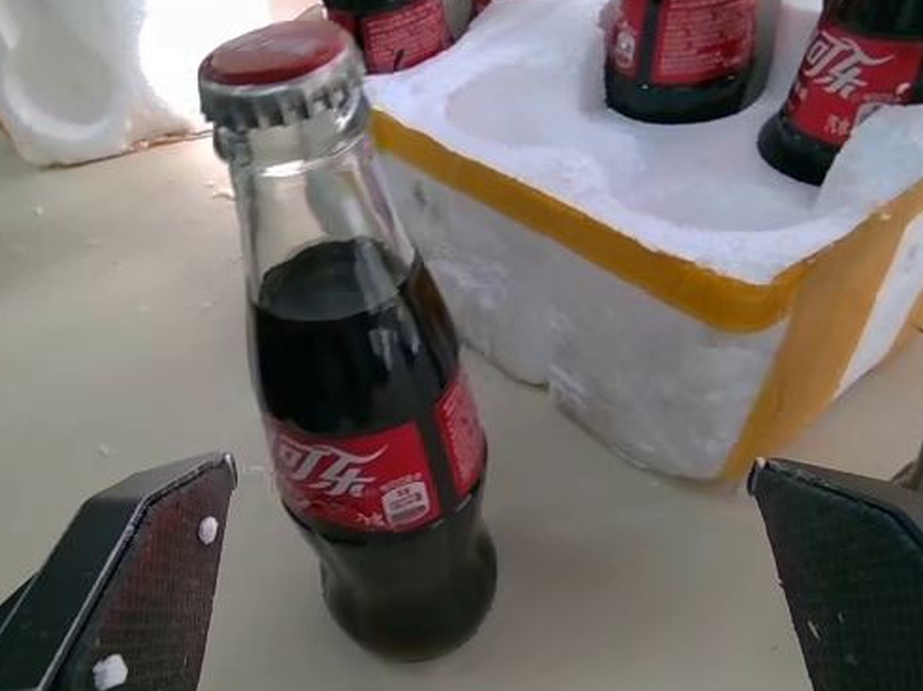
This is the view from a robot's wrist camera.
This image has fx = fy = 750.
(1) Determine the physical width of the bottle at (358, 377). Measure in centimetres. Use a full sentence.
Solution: Measured across, the bottle at (358, 377) comes to 4.5 centimetres.
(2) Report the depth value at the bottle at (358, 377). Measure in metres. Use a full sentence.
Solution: In this image, the depth of the bottle at (358, 377) is roughly 0.154 metres.
